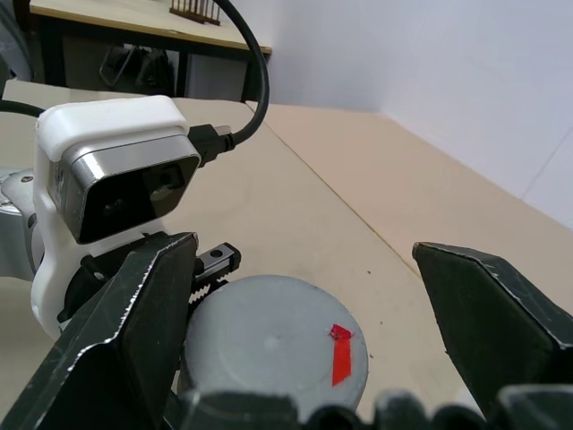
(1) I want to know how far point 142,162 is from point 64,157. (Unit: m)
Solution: 0.021m
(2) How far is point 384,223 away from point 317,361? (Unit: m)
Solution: 0.379m
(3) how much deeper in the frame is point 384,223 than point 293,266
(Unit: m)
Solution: 0.113m
